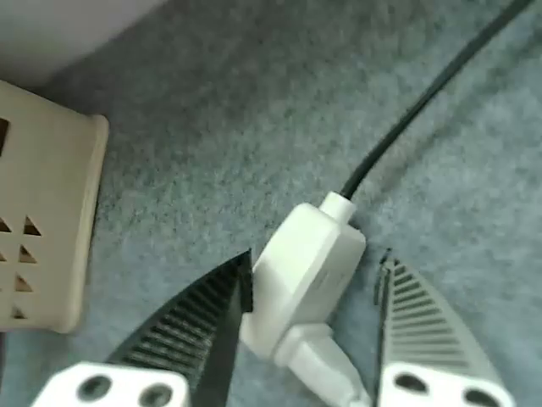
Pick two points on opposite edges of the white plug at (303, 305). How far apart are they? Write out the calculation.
Actual size ≈ 5.6 cm
Edge pixels: (301, 204), (305, 383)
Size in the image = sqrt((305 - 301)^2 + (383 - 204)^2) = 179 px
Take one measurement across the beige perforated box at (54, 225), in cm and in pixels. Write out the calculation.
Actual size ≈ 13.3 cm
Edge pixels: (54, 103), (54, 329)
Size in the image = 329 - 103 = 226 px
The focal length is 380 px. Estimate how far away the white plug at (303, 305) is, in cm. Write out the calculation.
Distance = focal length * actual size / size in the image = 380 * 5.6 / 179 = 11.9 cm
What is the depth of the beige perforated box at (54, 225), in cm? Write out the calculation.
Distance = focal length * actual size / size in the image = 380 * 13.3 / 226 = 22.4 cm
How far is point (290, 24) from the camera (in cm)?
17.7
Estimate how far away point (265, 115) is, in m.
0.17
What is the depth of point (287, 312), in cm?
11.8
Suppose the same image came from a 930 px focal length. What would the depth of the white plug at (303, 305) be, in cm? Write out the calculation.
Distance = focal length * actual size / size in the image = 930 * 5.6 / 179 = 29.1 cm
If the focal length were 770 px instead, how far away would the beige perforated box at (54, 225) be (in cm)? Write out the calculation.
Distance = focal length * actual size / size in the image = 770 * 13.3 / 226 = 45.3 cm
